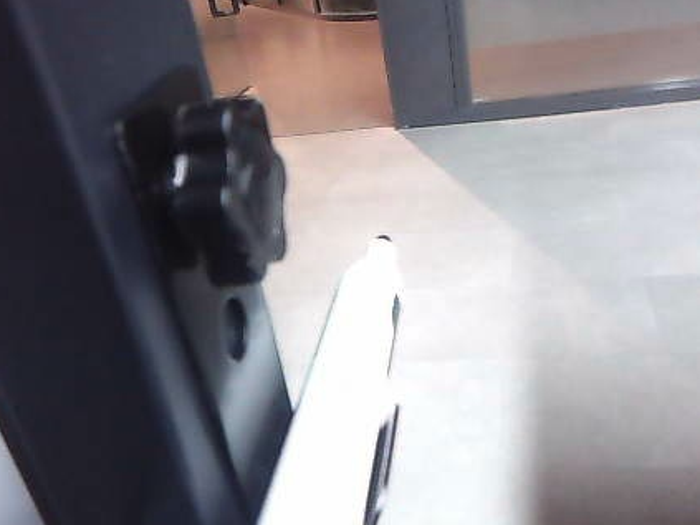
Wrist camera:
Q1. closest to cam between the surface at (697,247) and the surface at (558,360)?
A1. The surface at (558,360).

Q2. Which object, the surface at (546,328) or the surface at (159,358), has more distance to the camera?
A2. The surface at (546,328).

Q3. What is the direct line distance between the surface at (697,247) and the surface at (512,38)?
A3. Approximately 1.07 metres.

